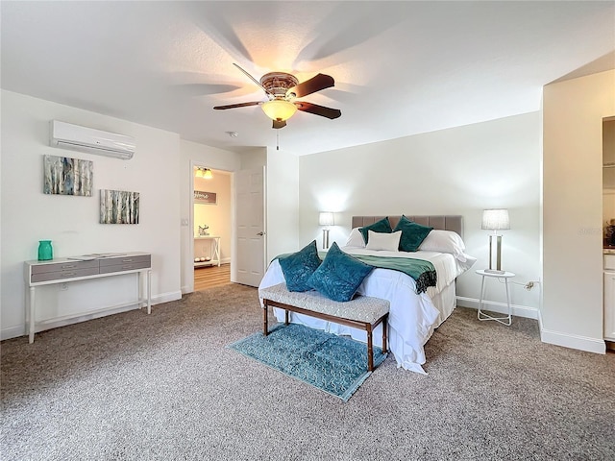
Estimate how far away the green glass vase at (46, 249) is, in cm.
305.9
